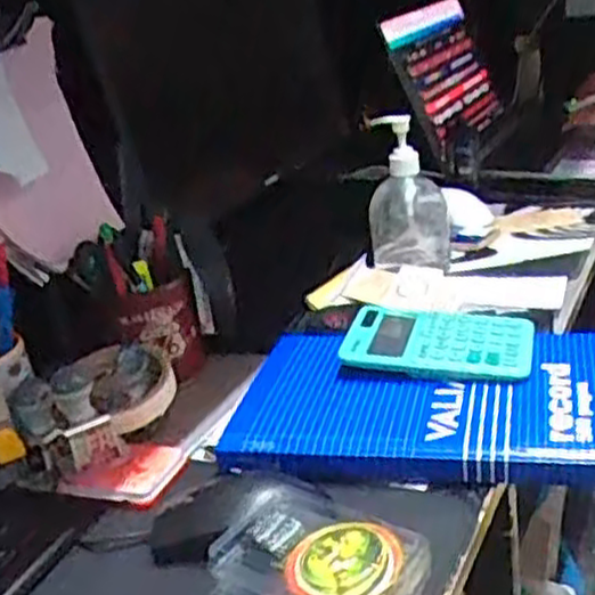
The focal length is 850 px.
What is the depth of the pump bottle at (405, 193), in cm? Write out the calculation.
Opposite edges: (409, 114), (409, 266)
Real size ≈ 16.8 cm
Size in pixels = 266 - 114 = 152 px
Depth = focal length × real size / size in pixels = 850 × 16.8 / 152 = 93.9 cm
